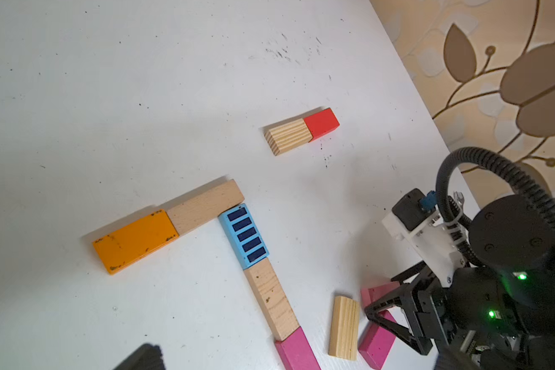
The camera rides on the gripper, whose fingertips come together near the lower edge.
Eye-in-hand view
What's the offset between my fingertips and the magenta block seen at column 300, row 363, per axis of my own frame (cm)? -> left 0; down 17; forward 12
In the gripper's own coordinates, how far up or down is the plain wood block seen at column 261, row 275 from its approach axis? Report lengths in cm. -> down 10
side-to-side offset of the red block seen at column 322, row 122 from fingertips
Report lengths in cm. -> right 3
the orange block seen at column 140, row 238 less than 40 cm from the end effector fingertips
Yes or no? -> yes
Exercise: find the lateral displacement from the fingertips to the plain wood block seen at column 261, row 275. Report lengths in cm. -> left 4
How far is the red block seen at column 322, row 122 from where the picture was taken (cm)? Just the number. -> 40
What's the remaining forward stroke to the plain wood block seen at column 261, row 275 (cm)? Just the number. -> 16
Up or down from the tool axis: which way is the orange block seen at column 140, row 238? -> down
